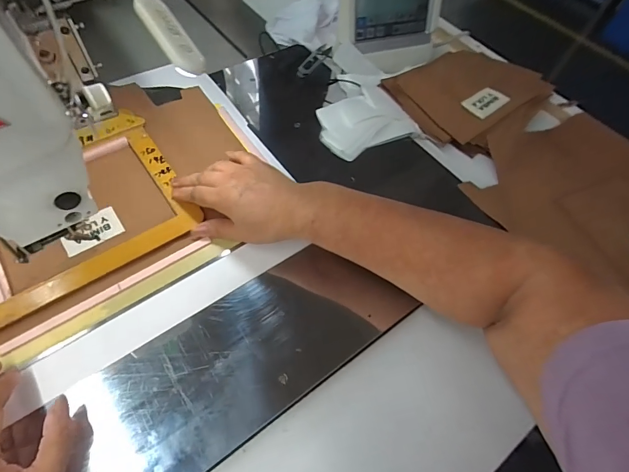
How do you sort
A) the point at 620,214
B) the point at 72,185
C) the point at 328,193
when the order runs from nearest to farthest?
the point at 72,185, the point at 328,193, the point at 620,214

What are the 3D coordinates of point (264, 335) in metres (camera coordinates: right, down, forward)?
(-0.049, 0.097, 0.355)

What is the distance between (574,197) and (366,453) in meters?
0.437

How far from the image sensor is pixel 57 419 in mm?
284

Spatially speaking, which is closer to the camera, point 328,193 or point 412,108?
point 328,193

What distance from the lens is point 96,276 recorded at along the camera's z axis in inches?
14.60

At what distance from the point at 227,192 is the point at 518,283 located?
273 millimetres

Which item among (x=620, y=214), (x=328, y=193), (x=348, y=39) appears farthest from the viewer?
(x=348, y=39)

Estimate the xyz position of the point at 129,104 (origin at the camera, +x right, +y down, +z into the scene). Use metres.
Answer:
(-0.249, -0.178, 0.492)

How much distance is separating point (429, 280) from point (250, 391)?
0.188m

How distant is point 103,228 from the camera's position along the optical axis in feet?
1.314

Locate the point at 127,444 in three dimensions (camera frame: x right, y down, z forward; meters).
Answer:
(-0.154, 0.172, 0.300)

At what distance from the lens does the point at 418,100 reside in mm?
537

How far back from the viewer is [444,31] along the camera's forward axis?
0.686 metres

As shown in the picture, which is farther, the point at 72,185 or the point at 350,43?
the point at 350,43

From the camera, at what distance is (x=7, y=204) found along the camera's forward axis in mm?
261

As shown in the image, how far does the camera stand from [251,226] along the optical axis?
36.8 cm

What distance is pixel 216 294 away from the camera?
375mm

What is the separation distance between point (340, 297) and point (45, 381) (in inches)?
11.58

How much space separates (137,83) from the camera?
53.0 cm

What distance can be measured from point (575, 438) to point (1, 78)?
394 mm

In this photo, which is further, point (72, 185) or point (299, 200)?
point (299, 200)

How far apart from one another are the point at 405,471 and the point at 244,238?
10.35 inches
